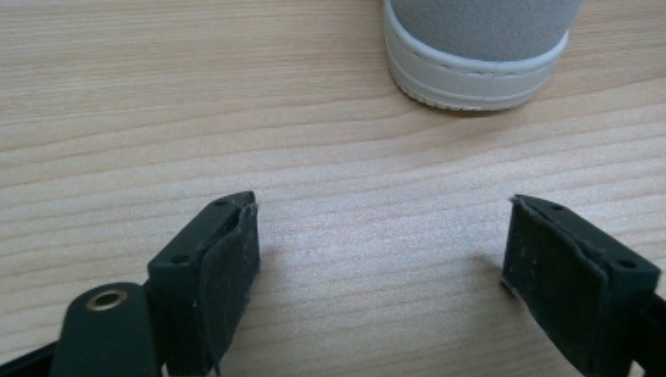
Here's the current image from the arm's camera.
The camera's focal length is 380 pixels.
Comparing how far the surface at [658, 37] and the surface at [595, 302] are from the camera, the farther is the surface at [658, 37].
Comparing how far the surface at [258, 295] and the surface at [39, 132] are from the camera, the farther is the surface at [39, 132].
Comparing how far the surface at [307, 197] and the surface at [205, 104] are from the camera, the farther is the surface at [205, 104].
